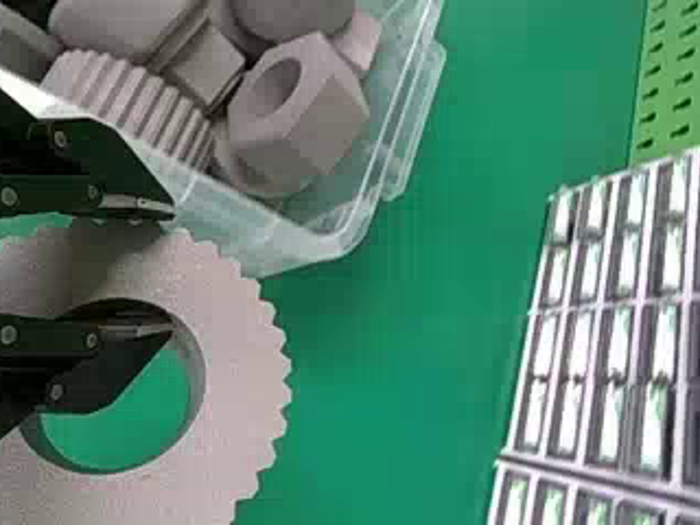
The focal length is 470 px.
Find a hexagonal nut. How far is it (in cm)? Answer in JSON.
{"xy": [298, 108], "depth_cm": 29.0}
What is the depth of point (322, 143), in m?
0.31
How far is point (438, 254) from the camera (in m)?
0.51
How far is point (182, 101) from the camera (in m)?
0.28
